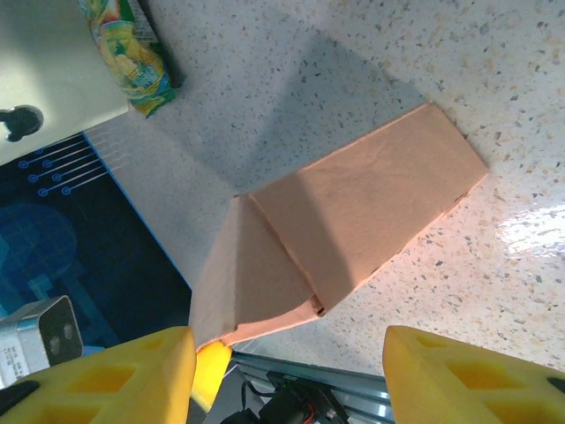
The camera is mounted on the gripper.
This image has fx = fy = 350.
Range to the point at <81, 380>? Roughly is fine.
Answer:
About 3in
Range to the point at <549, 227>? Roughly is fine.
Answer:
About 6in
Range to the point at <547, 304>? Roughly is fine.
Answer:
About 6in
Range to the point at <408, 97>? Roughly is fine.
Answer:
About 6in
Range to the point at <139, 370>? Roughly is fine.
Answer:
About 3in
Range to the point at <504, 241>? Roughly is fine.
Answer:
About 6in
